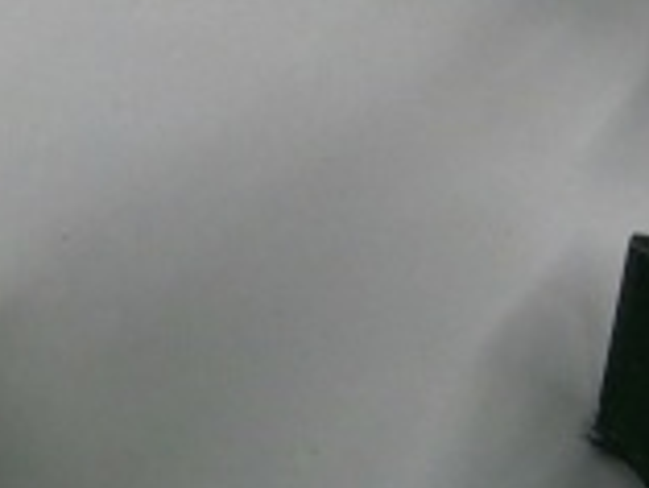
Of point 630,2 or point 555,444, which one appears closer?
point 555,444

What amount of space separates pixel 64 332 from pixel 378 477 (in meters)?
0.043

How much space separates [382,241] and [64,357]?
0.045 m

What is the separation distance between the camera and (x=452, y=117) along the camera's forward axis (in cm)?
13.3

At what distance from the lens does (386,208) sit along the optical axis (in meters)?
0.126

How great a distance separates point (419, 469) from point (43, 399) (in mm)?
47

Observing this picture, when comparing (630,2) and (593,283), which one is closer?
(593,283)

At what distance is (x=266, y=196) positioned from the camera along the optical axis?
0.124m

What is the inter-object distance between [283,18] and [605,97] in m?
0.048

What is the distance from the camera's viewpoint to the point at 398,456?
11.1 centimetres

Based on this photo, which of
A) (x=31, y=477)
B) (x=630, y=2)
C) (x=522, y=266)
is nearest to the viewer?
(x=31, y=477)

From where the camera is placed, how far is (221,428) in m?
0.110

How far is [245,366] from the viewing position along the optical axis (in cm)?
11.3

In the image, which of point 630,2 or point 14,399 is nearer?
point 14,399

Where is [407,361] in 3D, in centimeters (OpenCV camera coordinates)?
(1.0, 1.5, 11.7)

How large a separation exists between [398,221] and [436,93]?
0.022 m

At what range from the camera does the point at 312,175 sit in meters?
0.126

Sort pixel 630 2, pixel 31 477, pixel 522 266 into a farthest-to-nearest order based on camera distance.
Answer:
1. pixel 630 2
2. pixel 522 266
3. pixel 31 477

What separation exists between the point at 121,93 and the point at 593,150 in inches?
2.66

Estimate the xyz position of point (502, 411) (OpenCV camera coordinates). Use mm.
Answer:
(21, 20, 115)

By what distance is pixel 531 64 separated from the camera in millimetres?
139

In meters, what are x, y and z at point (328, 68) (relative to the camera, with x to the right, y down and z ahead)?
(0.000, -0.026, 0.135)

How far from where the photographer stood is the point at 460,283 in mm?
122
